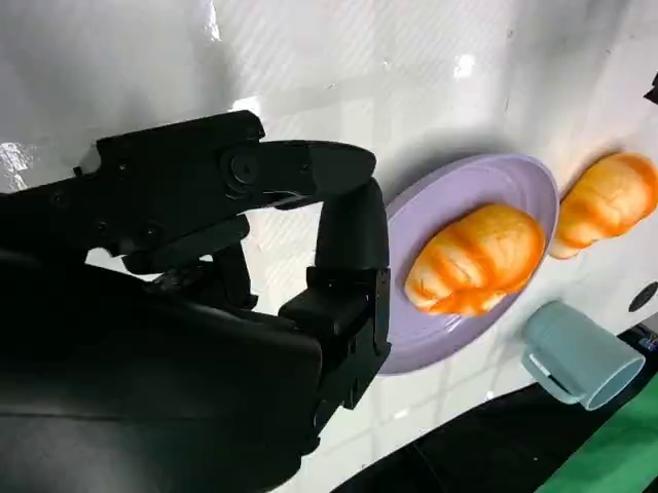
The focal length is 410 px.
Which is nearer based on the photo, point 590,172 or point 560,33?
point 560,33

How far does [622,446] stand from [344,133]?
957 millimetres

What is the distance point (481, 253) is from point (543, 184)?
0.073m

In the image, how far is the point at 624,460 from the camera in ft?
2.621

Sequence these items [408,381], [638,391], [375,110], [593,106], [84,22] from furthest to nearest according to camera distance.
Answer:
[638,391]
[408,381]
[593,106]
[375,110]
[84,22]

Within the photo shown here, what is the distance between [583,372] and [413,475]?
473 mm

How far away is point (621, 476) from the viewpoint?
81.4 cm

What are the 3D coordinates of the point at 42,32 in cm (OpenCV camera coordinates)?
(-9.8, -7.5, 13.7)

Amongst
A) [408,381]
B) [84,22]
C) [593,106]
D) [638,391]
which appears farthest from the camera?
[638,391]

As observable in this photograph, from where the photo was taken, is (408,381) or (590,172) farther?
(408,381)

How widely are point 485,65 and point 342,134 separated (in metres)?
0.094

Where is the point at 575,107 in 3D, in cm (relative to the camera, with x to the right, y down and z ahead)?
(17.4, -10.2, 28.2)

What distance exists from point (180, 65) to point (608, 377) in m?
0.424

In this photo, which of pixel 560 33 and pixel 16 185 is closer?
pixel 16 185

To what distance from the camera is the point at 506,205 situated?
0.912ft

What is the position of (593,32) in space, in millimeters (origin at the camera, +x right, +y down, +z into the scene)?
(166, -138, 250)

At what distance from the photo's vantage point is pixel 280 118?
191 millimetres

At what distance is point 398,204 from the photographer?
226 mm

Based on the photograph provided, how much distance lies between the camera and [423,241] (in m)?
0.281

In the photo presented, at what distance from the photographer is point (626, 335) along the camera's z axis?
97.2 centimetres

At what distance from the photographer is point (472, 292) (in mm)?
277

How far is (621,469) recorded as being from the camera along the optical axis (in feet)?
2.621

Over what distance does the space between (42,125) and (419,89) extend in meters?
0.176
